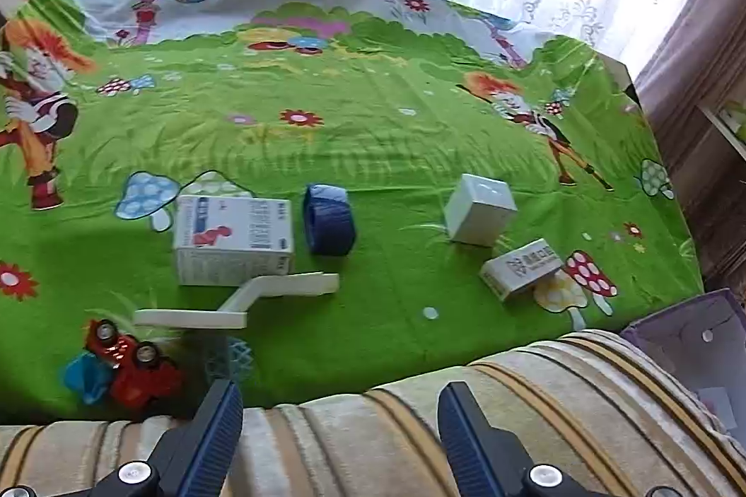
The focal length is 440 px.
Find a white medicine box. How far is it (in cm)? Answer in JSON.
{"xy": [480, 208], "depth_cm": 30.8}
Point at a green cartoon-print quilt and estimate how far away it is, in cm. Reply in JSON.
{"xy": [123, 87], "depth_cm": 37.6}
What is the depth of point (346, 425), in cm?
18.0
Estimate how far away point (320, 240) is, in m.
0.284
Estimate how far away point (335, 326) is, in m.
0.266
